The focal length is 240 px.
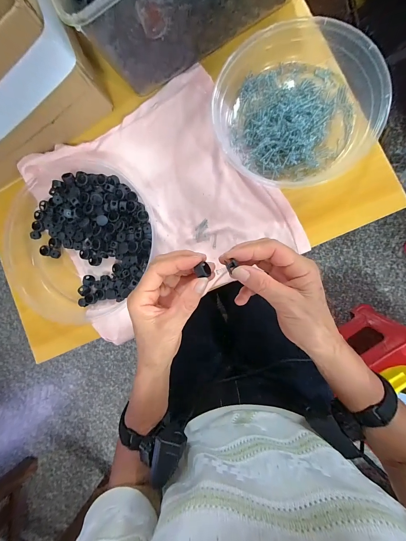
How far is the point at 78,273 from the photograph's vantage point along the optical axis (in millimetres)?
378

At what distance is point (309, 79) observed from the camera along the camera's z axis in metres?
0.317

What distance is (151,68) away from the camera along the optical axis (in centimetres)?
32.0

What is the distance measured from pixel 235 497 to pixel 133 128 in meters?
0.470

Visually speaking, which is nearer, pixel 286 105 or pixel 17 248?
pixel 286 105

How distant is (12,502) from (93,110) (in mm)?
1395

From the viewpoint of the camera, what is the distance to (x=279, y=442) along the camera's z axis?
0.930 feet

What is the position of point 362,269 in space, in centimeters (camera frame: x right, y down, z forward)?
(54.4, -0.4, 80.3)

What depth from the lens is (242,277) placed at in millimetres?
223

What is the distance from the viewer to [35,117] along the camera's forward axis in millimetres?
321

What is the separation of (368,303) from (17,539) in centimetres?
158.0

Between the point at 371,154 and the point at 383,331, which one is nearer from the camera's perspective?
the point at 371,154

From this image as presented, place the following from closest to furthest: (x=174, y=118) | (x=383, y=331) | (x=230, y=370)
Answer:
(x=174, y=118) → (x=230, y=370) → (x=383, y=331)

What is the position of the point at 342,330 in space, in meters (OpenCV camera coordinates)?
(0.465, 0.198, 0.784)

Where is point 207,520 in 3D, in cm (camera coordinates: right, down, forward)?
(0.4, 20.6, 19.4)

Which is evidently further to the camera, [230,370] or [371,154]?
[230,370]

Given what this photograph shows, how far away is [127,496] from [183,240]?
32.3 centimetres

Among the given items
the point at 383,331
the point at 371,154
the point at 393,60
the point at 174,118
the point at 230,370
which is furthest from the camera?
the point at 393,60

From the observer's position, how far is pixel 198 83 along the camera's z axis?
1.125ft

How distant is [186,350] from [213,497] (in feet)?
0.712

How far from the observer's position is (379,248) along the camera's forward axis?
31.10 inches

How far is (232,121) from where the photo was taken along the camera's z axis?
33.4 centimetres

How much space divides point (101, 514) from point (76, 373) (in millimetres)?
832
